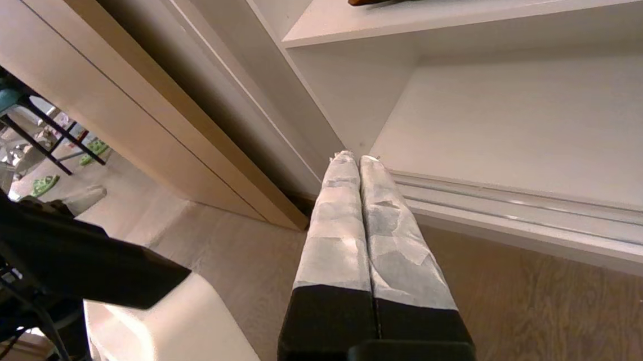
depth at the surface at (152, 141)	109.7 cm
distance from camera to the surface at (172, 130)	91.9 cm
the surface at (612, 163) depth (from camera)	74.6 cm
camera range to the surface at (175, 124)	86.4 cm
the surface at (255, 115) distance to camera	87.2 cm
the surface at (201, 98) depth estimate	92.1 cm
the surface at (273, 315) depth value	103.9 cm
